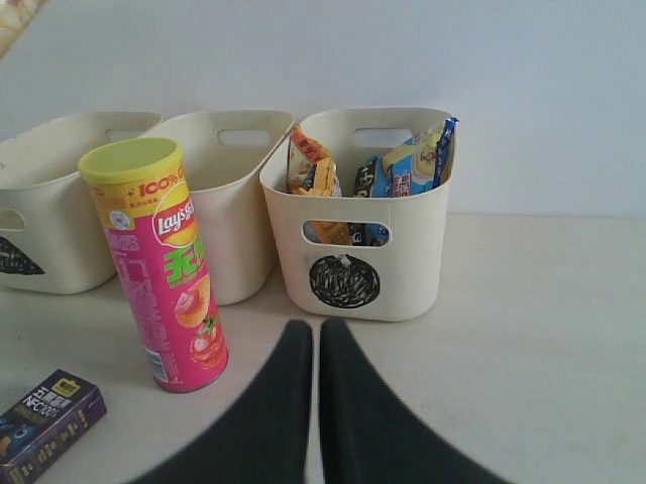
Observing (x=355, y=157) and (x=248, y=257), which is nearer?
(x=248, y=257)

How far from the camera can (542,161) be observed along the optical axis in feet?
1.97

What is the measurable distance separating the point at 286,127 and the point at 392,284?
0.28m

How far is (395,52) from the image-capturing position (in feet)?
1.90

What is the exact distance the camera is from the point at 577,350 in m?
0.43

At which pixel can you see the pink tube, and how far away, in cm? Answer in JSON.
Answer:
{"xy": [167, 272], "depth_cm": 37.5}

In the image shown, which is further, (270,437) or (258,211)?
(258,211)

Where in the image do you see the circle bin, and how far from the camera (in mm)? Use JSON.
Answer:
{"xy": [404, 262], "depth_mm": 440}

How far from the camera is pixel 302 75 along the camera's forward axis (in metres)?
0.62

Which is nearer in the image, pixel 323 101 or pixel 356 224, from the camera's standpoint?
pixel 356 224

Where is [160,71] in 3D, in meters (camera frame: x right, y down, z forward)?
(-0.213, -0.200, 0.668)

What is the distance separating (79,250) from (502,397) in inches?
17.50

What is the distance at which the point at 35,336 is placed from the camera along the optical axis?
52.0cm

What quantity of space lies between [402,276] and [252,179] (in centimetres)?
16.7

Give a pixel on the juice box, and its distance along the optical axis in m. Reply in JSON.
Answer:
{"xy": [45, 418], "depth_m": 0.385}

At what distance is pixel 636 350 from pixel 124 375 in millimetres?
450

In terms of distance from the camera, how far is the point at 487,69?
22.14 inches

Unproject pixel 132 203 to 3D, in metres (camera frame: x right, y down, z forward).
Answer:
(-0.129, -0.012, 0.343)

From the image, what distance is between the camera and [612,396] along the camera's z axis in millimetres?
389

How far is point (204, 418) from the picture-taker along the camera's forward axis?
0.41 meters
